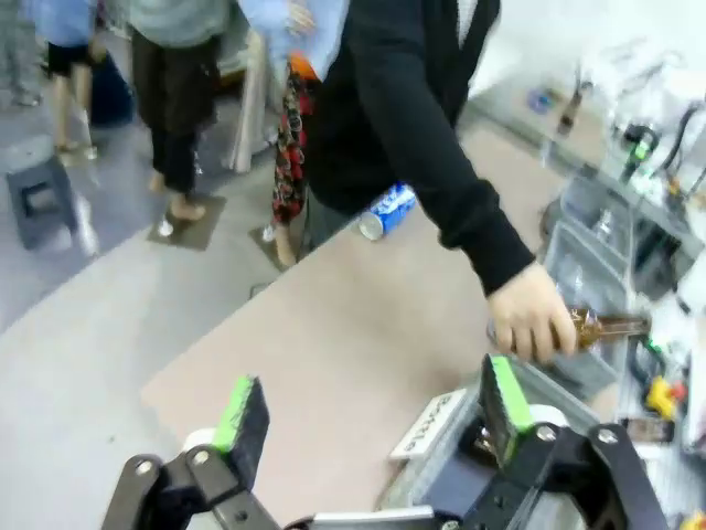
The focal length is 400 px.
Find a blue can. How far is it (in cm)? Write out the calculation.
Position in the image: (386, 214)
Edge pixels: (378, 201), (398, 224)
Apparent size = sqrt((398 - 378)^2 + (224 - 201)^2) = 30 px
Actual size: about 5.7 cm
Distance = focal length * actual size / apparent size = 400 * 5.7 / 30 = 76.0 cm
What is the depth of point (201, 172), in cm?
209.0
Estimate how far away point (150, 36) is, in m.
1.025
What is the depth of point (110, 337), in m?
1.348
